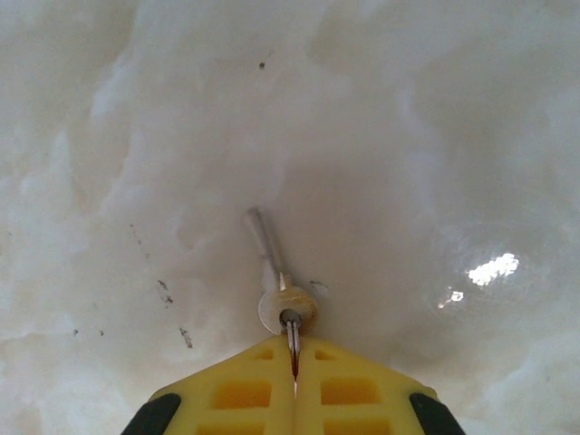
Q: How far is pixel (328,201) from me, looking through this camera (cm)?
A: approx. 8.5 centimeters
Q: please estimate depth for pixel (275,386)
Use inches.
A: approx. 2.6 inches
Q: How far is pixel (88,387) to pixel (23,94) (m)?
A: approx. 0.084 meters
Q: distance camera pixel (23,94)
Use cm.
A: approx. 8.8 centimeters
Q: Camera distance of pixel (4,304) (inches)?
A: approx. 4.1 inches
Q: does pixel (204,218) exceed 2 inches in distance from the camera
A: yes
